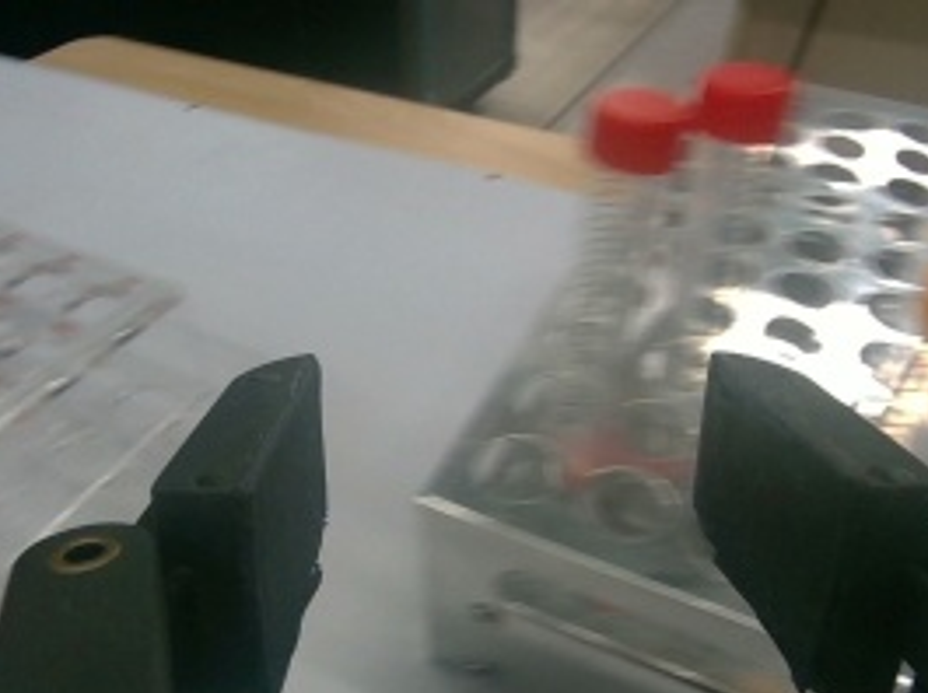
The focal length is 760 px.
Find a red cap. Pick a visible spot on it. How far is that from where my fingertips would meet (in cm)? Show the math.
Where the fingertips would meet: pixel (518, 464), depth: about 11.2 cm
Red cap: pixel (744, 89), depth: about 15.6 cm
Forward = object depth - fingertip depth = 15.6 - 11.2 = 4.4 cm
Right of the fingertips: about 5.0 cm
Down from the fingertips: about -7.5 cm
Total distance = sqrt(forward^2 + right^2 + down^2) = sqrt(4.4^2 + 5.0^2 + (-7.5)^2) = 10.0 cm
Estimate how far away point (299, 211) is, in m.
0.379
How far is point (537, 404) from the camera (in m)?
0.181
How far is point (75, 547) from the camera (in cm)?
7.0
